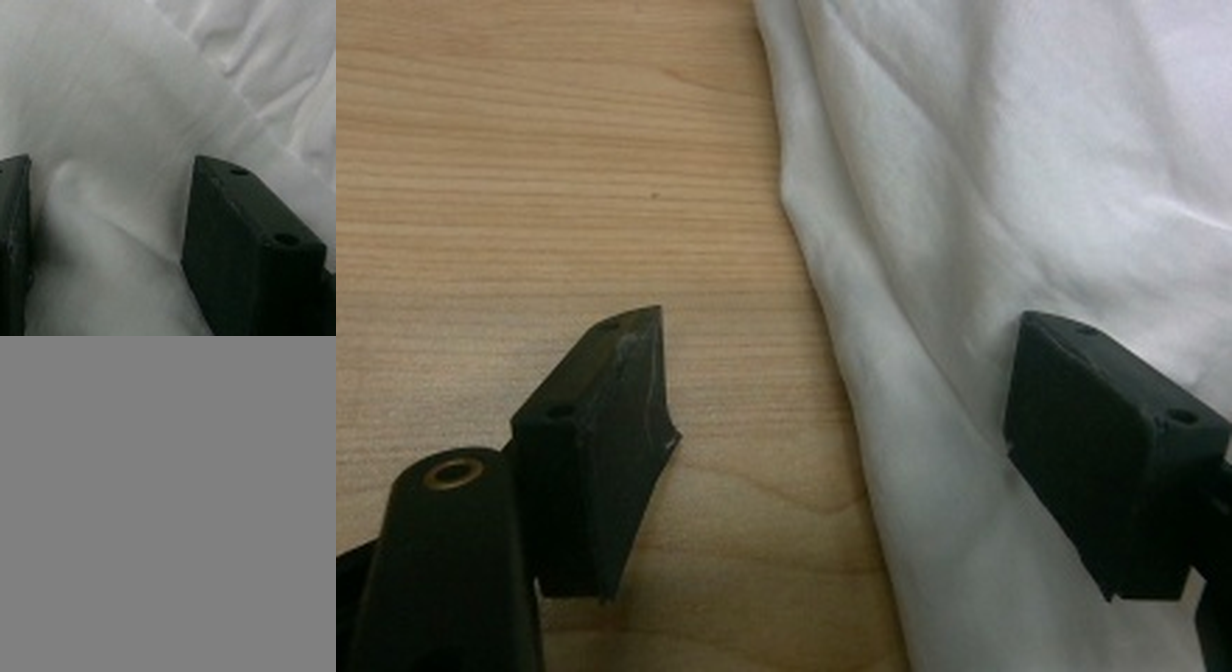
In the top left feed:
From the viewpoint of this photo, the point at (84, 89) is 5.9 inches away.
Of the point at (317, 322) and the point at (144, 159), the camera is closer to the point at (317, 322).
The point at (140, 188) appears at a camera distance of 5.6 inches.
The point at (81, 278) has a depth from the camera of 5.0 inches.
From the lens, the point at (44, 171) is about 5.5 inches away.
The point at (291, 178) lies at roughly 5.6 inches from the camera.
The Euclidean distance from the point at (144, 159) to the point at (84, 89) measures 1.1 inches.
